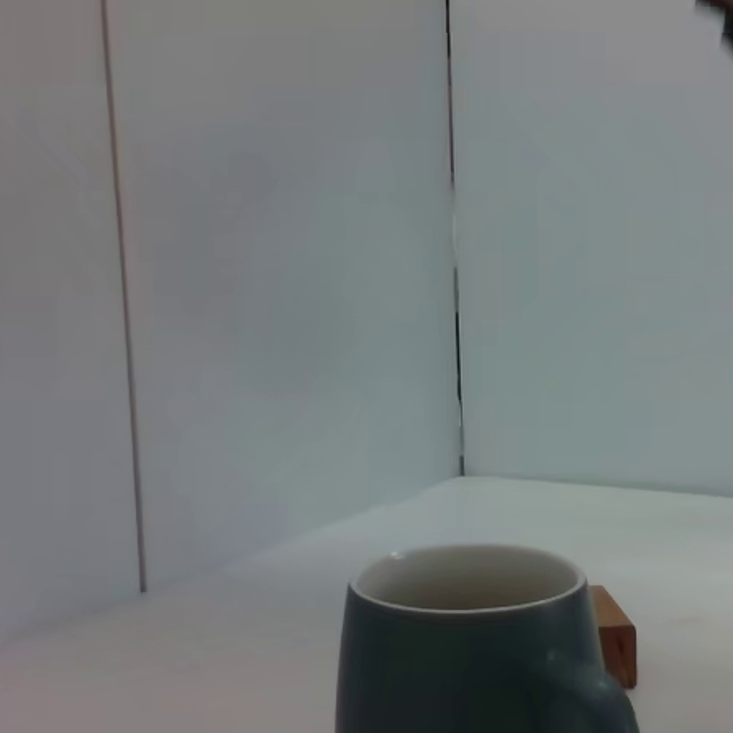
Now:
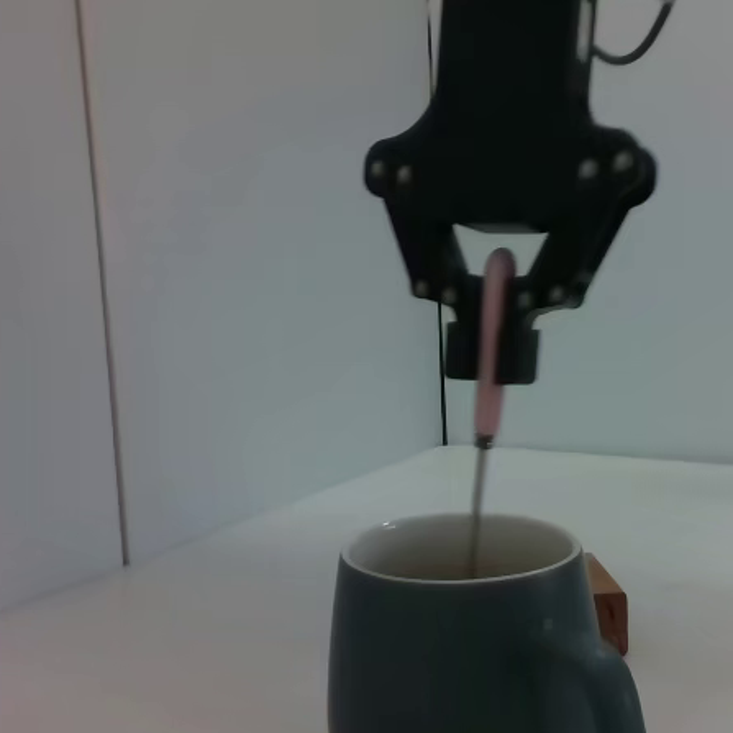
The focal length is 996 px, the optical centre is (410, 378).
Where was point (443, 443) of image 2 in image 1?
[460, 474]
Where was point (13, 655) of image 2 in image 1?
[30, 680]
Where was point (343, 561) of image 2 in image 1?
[352, 591]
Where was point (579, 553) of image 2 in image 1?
[583, 585]
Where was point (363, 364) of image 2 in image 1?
[378, 395]
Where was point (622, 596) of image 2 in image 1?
[631, 628]
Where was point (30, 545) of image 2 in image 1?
[48, 571]
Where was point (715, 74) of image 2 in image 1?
[728, 112]
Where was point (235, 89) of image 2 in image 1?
[255, 126]
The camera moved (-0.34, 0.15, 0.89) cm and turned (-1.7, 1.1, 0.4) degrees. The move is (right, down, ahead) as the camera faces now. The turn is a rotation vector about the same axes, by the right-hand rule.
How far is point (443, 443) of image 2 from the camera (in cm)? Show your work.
In image 1: (460, 474)
Lens distortion: small
With the camera's turn undone = (460, 474) rotated by (1.7, -1.1, -0.4) degrees = (441, 444)
Disparity in x = 441 - 443 = -2 px, too small to triangulate
Depth ~ 102.5 cm
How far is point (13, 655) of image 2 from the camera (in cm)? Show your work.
In image 1: (30, 680)
Lens distortion: small
With the camera's turn undone = (30, 680) rotated by (1.7, -1.1, -0.4) degrees = (13, 653)
Disparity in y = 653 - 655 = -2 px, too small to triangulate
Depth ~ 52.4 cm
